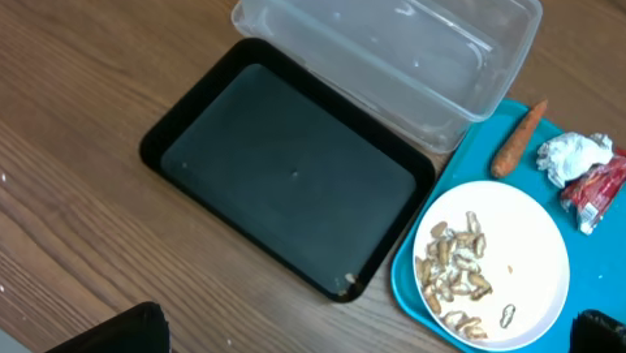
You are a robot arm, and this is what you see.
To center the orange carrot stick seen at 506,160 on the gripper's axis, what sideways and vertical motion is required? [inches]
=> It's 6.4 inches right and 5.2 inches down.
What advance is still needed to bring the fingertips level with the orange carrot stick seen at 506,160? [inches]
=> About 15.4 inches along the axis.
